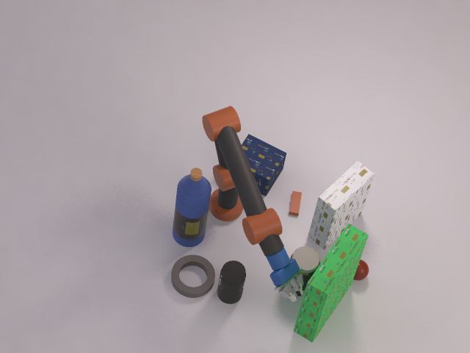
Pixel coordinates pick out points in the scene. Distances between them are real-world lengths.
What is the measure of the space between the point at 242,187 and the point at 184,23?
0.802m

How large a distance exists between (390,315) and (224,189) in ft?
1.812

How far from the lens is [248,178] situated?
3691 millimetres

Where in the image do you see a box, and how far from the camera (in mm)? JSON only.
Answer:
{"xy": [341, 204], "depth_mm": 3783}

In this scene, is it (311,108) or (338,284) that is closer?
(338,284)

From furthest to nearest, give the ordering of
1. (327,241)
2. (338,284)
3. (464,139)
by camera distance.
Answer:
1. (464,139)
2. (327,241)
3. (338,284)

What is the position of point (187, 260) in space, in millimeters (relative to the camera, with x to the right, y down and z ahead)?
(-125, 222, 3871)

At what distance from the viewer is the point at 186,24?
4303 millimetres

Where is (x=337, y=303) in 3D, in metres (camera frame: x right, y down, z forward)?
(0.269, 0.332, 3.842)

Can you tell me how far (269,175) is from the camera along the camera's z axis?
3.957 m

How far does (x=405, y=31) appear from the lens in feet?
14.312

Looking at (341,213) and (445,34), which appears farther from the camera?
(445,34)

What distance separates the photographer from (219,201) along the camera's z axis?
12.933 feet

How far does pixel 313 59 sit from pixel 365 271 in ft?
2.383

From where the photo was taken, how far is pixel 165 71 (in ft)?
13.810

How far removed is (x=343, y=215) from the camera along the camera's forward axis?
387.1cm

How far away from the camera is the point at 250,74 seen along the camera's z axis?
4231 mm

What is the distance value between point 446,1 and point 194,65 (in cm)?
81.1
